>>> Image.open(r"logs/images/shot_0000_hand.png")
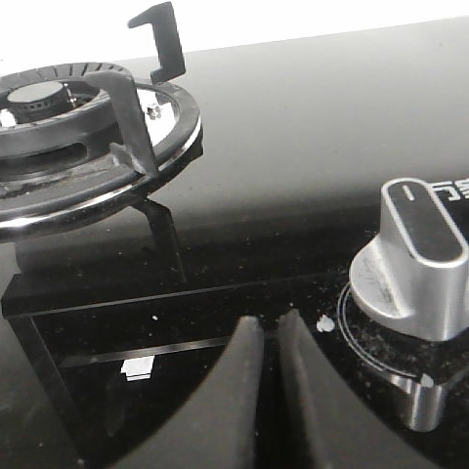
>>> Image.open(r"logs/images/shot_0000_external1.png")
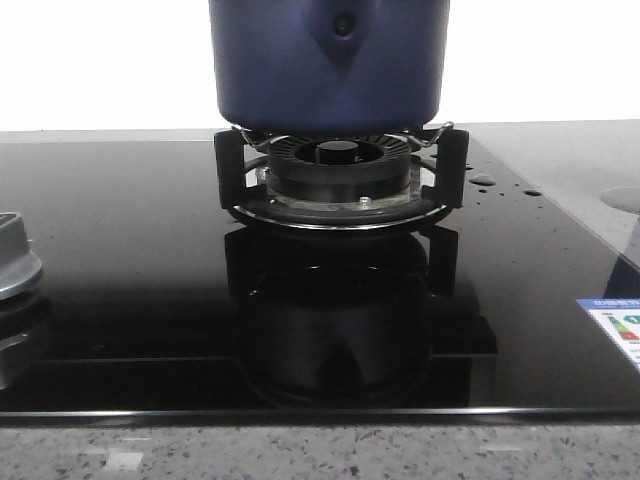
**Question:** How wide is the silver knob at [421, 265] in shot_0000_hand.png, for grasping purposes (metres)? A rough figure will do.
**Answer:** 0.04 meters

